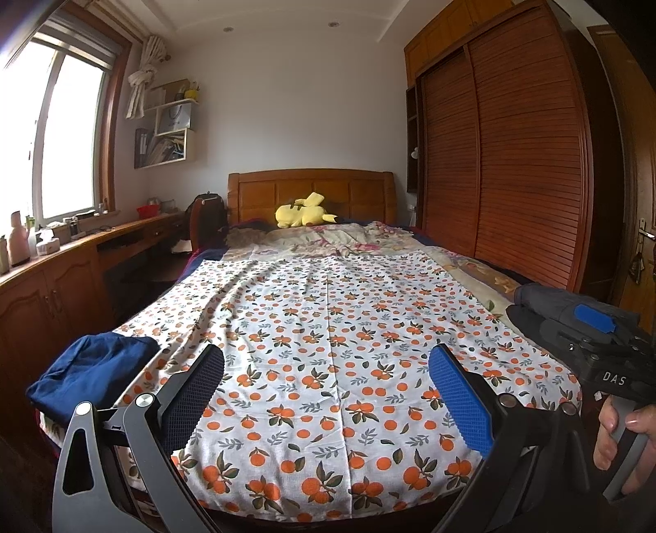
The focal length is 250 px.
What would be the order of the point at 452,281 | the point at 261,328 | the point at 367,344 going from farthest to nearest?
the point at 452,281 > the point at 261,328 > the point at 367,344

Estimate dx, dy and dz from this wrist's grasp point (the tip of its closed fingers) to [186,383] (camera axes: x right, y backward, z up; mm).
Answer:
(-53, 51, -6)

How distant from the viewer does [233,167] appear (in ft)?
6.571

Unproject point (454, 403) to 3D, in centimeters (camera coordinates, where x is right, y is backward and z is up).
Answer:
(5.4, -8.6, -5.3)

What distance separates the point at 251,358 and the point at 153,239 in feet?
4.874

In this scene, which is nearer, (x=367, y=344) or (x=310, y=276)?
(x=367, y=344)

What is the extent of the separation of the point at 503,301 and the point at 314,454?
76.2cm

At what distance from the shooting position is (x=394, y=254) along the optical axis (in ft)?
4.466

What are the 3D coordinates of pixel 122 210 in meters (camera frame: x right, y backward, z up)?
(-1.669, -1.516, 0.537)

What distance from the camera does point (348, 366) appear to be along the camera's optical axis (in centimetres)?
51.5

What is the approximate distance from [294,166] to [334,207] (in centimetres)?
52.3

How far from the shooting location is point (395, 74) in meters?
1.841

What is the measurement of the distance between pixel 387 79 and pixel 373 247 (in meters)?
1.787

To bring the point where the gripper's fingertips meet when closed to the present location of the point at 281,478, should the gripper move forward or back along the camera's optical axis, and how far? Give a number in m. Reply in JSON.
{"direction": "forward", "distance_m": 0.124}

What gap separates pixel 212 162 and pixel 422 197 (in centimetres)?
184.3

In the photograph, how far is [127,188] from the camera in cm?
156.5

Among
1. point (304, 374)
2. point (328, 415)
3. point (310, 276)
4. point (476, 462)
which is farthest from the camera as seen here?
point (310, 276)

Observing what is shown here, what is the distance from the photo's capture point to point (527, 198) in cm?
80.5

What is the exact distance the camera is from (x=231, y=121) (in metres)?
1.850

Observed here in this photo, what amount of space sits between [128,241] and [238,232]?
811mm

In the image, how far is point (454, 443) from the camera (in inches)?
11.32

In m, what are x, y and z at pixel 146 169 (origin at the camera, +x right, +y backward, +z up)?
(-1.702, -1.783, 1.003)

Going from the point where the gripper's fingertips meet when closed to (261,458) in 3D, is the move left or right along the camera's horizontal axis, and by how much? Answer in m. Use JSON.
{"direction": "left", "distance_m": 0.091}

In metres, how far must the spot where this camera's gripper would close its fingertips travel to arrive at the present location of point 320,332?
0.534

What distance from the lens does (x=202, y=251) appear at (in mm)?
1367

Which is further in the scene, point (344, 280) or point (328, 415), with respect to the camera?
point (344, 280)

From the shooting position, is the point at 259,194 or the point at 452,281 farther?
the point at 259,194
